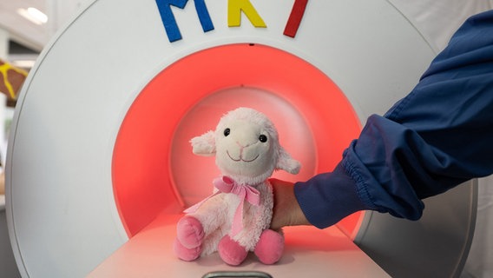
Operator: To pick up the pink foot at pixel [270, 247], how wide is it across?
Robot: 1.5 inches.
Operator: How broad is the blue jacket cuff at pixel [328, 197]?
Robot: 3.0 inches.
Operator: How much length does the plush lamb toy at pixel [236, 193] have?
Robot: 8.5 inches.
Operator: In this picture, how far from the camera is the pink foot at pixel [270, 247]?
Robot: 28.9 inches.
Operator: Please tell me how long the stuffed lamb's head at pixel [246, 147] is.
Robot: 6.1 inches.
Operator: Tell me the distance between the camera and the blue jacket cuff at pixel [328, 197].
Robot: 30.4 inches.
